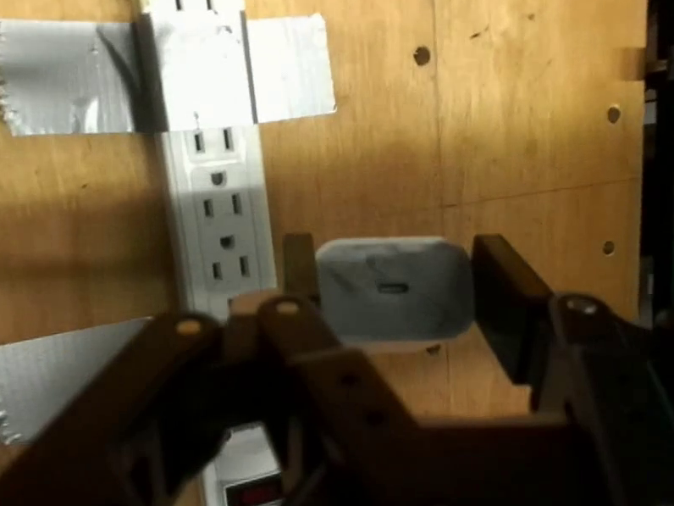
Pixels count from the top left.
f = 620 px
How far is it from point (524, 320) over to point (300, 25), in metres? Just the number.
0.213
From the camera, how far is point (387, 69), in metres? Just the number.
0.322
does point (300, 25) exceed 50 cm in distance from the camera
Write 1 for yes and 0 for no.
0
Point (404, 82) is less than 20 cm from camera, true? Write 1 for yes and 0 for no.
0
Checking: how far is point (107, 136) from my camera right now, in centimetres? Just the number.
27.4
